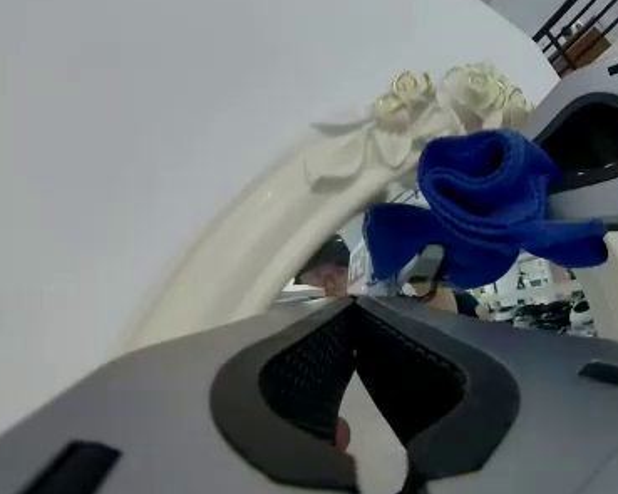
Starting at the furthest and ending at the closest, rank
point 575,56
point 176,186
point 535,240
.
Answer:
point 575,56, point 176,186, point 535,240

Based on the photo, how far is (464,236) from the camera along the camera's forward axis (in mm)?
103

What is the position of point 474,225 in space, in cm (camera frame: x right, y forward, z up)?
(7.3, 9.8, 0.6)

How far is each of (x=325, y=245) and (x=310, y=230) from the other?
1.1 cm

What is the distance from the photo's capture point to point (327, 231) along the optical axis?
0.396 feet

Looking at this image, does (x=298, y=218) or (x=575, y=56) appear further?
(x=575, y=56)

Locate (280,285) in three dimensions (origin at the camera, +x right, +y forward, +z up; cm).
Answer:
(-1.2, 11.2, -1.7)

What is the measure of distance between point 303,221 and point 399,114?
3.25 inches

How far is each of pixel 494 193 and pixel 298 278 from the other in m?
0.097

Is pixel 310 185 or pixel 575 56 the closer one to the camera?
pixel 310 185

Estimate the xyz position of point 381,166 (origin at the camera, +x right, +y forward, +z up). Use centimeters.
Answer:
(3.9, 12.8, 4.3)

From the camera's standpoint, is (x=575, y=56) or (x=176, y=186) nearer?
(x=176, y=186)

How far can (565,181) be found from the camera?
0.091 m

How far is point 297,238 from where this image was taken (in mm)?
116

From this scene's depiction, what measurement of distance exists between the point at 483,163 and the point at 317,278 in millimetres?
103

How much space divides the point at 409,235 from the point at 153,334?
0.418ft

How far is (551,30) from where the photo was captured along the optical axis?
120.8 cm

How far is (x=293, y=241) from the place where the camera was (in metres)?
0.115

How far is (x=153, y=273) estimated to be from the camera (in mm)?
107

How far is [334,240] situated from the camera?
124 mm

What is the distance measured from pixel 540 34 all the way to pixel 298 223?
131.06 inches

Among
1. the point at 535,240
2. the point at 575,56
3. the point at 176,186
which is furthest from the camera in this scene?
the point at 575,56

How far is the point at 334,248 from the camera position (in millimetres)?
125
